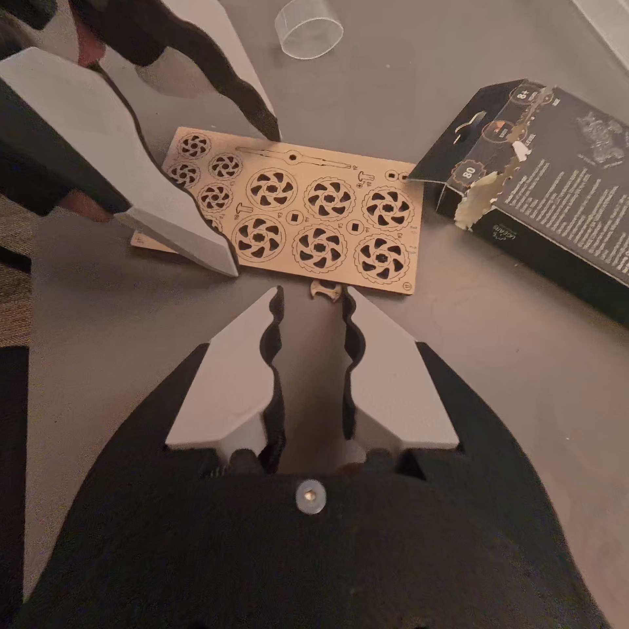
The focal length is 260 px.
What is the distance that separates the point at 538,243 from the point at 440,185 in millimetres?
67

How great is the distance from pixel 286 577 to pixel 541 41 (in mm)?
341

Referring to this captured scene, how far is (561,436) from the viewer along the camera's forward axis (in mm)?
139

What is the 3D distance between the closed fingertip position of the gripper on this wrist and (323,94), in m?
0.147

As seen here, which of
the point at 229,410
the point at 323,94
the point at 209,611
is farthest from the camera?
the point at 323,94

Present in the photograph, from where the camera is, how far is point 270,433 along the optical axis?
73mm

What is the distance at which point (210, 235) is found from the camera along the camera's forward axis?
0.124m

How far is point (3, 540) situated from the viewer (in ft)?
0.436

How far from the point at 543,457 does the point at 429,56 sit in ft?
0.900

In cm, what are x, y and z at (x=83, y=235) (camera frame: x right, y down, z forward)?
(-14.4, -4.9, 16.4)

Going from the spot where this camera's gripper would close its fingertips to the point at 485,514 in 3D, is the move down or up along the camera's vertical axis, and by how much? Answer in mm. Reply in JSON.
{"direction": "down", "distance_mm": 53}

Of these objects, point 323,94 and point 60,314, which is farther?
point 323,94

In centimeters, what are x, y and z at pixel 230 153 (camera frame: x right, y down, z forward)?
(-5.6, -10.7, 17.6)

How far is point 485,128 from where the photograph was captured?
0.510 ft

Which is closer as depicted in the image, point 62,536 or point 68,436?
point 62,536

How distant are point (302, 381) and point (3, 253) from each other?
0.595 meters

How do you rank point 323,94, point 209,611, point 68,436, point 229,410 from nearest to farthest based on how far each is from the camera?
1. point 209,611
2. point 229,410
3. point 68,436
4. point 323,94

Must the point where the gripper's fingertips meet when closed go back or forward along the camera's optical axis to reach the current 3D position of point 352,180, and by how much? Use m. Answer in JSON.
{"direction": "forward", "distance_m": 0.019}

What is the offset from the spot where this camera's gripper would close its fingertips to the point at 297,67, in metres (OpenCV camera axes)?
(-0.013, -0.166, 0.041)

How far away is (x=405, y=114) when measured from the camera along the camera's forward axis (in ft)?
0.606

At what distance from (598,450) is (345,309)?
152mm

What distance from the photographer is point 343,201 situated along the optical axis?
169 mm

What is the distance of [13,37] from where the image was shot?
0.068 metres

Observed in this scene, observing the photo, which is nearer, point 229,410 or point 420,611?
point 420,611

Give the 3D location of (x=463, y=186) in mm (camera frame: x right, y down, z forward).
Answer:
(83, -71, 146)

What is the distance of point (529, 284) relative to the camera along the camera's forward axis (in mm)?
157

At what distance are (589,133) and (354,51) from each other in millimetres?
164
